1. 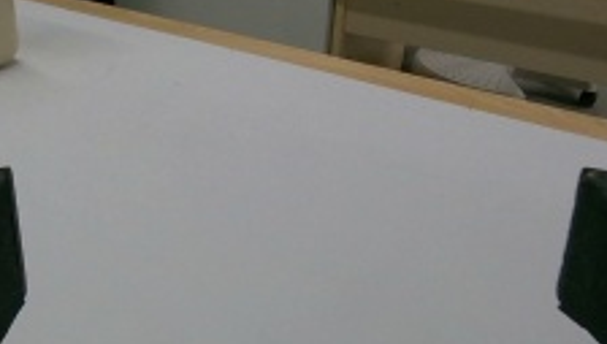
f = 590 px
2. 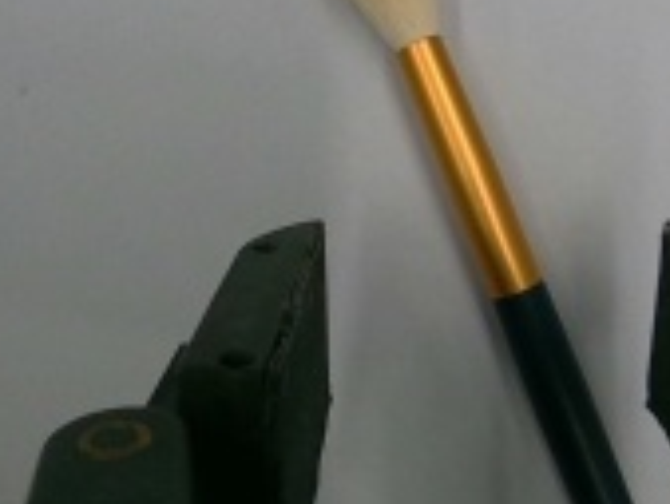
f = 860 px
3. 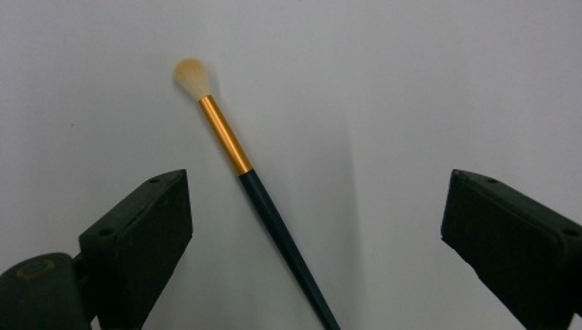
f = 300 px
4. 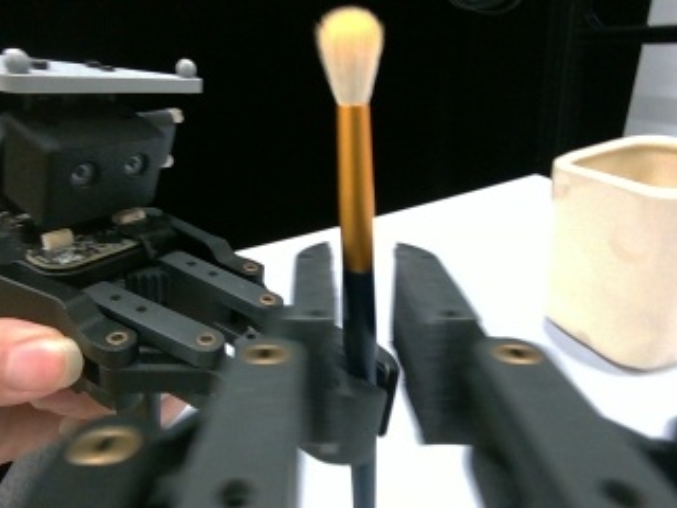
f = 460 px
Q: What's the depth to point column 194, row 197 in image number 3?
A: 0.125 m.
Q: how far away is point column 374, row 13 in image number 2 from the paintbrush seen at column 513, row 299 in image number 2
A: 0.042 m.
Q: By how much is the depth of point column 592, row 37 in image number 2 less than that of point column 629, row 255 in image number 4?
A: 0.113 m.
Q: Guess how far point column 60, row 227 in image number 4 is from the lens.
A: 0.150 m.
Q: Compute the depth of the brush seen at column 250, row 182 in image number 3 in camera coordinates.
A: 0.126 m.
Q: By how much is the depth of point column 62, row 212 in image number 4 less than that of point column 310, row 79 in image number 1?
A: 0.301 m.
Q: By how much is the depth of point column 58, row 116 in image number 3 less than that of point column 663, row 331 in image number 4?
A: 0.126 m.
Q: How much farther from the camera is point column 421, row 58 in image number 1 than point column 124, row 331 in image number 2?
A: 1.891 m.
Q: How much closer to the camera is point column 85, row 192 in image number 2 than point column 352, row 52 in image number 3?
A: 0.031 m.
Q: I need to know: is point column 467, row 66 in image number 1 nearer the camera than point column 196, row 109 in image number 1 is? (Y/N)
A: N.
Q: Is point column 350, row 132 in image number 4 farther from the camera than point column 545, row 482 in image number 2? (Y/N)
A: N.
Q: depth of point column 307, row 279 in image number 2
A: 0.085 m.
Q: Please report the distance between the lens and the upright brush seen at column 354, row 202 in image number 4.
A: 0.082 m.
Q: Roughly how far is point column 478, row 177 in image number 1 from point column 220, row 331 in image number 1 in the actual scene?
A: 0.182 m.
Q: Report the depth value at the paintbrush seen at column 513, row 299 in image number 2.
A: 0.113 m.
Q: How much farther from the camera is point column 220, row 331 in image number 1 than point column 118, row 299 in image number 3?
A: 0.155 m.
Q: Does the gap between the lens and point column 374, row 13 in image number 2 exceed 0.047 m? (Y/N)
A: Y.
